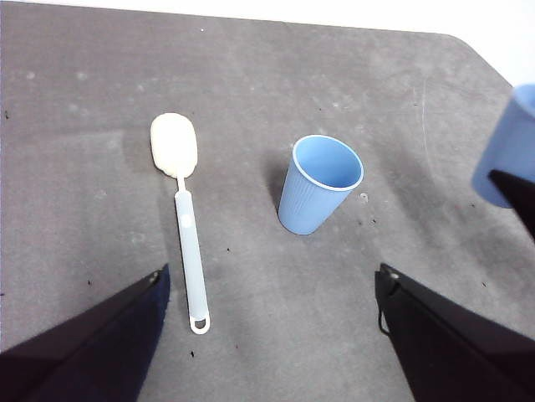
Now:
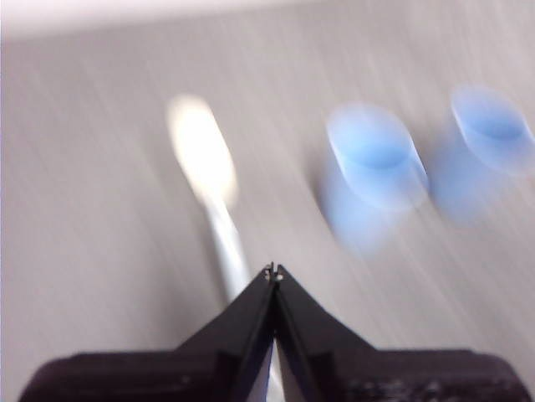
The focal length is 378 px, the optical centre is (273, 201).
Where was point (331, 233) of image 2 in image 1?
[282, 224]
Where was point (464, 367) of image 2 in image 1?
on the gripper
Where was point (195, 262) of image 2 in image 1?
[153, 234]
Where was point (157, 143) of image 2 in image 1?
[127, 122]
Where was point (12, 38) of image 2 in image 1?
out of view
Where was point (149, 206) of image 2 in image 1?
[113, 178]
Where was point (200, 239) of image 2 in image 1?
[160, 214]
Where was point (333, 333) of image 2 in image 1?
on the gripper
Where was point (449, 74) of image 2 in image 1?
[398, 104]
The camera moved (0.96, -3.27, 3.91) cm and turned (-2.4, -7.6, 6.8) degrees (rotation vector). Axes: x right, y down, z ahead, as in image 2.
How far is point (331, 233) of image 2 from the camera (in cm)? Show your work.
In image 1: (282, 224)
Lens distortion: small
Corrected for the turn = (282, 224) rotated by (2.4, 7.6, -6.8) degrees = (334, 204)
Disparity in y = 204 − 233 = -29 px
Pixels from centre = 204 − 201 = 3 px
Depth = (focal length × move down − pixels from centre × move ahead) ÷ disparity = (378 × (-3.27) − 3 × 3.91) ÷ (-29) = (-1236.06 − 11.73) ÷ (-29) = -1247.79 ÷ (-29) = 43.0 cm
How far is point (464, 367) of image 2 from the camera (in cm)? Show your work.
In image 1: it moves with the camera, so can't triangulate
Depth by eye ≈ 5.4 cm
